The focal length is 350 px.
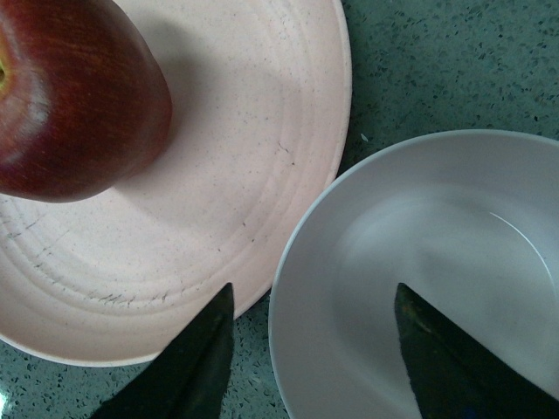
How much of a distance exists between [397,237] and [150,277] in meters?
0.12

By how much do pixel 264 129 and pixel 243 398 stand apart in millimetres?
124

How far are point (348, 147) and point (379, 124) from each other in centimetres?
1.6

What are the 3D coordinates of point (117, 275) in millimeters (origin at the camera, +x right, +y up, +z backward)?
(-81, -31, -172)

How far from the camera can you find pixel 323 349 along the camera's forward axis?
137 mm

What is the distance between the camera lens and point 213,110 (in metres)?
0.17

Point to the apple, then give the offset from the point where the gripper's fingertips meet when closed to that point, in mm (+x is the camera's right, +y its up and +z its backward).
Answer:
(79, 106), offset (-71, 56, -7)

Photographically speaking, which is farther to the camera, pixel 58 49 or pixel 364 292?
pixel 364 292

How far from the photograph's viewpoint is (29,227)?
0.609ft

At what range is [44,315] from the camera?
167mm

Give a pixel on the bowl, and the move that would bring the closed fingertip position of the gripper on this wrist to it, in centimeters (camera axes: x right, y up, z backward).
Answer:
(418, 263), offset (4.9, 0.2, -4.1)

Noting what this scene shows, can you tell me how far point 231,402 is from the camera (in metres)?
0.16

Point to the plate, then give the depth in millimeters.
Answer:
[263,158], 159 millimeters

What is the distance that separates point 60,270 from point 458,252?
189 millimetres

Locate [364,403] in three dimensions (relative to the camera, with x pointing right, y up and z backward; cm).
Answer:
(3.4, -7.6, -13.7)

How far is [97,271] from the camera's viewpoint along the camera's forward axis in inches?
6.88

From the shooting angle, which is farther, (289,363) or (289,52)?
(289,52)

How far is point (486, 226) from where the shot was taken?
13.6 centimetres

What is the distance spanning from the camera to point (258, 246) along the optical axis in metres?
0.15

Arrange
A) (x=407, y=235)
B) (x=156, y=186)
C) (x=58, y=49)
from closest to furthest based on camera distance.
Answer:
(x=58, y=49)
(x=407, y=235)
(x=156, y=186)
